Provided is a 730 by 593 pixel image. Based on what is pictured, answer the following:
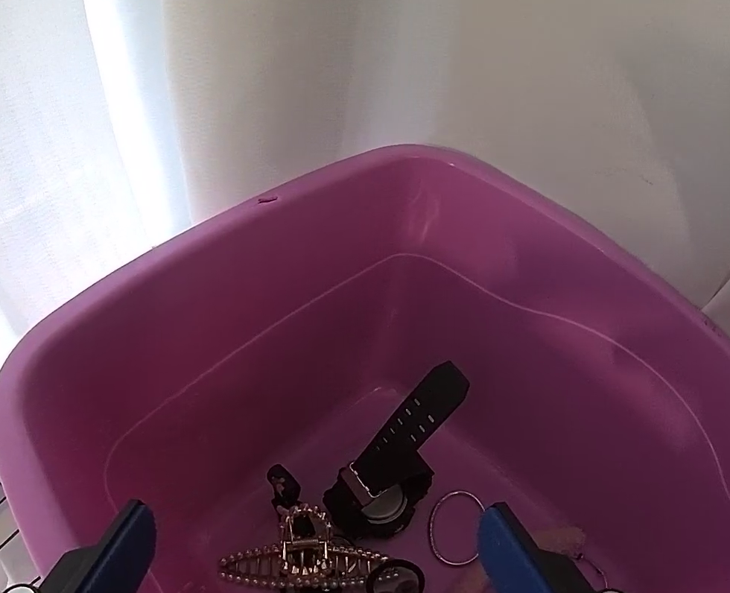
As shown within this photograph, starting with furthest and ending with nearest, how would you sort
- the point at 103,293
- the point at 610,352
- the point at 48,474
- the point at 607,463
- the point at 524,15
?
the point at 607,463 > the point at 610,352 > the point at 524,15 > the point at 103,293 > the point at 48,474

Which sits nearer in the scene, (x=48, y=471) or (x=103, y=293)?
(x=48, y=471)

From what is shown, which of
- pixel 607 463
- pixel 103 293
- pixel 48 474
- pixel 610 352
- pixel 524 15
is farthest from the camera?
pixel 607 463

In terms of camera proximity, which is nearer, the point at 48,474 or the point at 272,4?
the point at 48,474

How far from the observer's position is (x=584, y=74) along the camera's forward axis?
0.168 metres

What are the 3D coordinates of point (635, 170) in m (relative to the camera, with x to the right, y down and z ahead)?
(0.123, -0.062, 0.177)

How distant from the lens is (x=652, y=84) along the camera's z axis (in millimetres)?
148

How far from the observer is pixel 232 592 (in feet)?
0.728

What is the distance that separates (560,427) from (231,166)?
23.4 centimetres

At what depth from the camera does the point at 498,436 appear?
0.296 m

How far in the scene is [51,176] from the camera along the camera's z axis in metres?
0.143

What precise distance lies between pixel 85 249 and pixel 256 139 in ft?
0.289

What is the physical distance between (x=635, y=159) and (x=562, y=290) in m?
0.080

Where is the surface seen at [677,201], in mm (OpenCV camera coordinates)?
(140, -49, 168)

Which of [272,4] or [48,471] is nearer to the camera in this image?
[48,471]

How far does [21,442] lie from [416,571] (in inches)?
8.81

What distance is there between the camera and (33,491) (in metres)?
0.091

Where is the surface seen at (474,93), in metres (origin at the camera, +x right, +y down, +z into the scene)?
(0.057, -0.105, 0.213)

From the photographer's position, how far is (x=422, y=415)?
0.205m

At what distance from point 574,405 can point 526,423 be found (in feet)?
0.137

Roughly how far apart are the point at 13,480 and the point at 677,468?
30.1 centimetres

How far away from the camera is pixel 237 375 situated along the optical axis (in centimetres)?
21.9

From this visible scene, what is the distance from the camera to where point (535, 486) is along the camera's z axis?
0.287m
